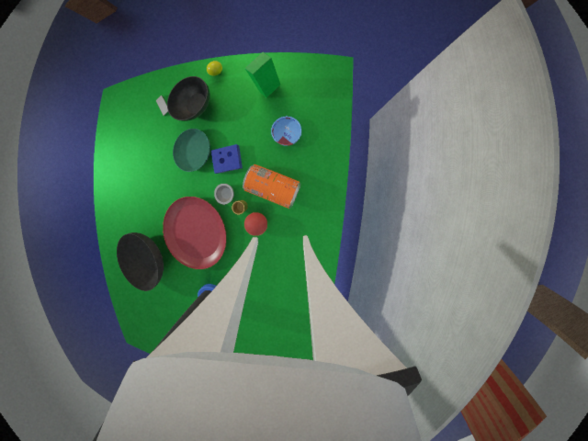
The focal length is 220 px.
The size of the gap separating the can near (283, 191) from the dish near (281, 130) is 6.7 centimetres.
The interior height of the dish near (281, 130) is 1.5 centimetres.
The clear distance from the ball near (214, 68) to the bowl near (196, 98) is 3.0 centimetres.
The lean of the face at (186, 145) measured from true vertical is 89°.
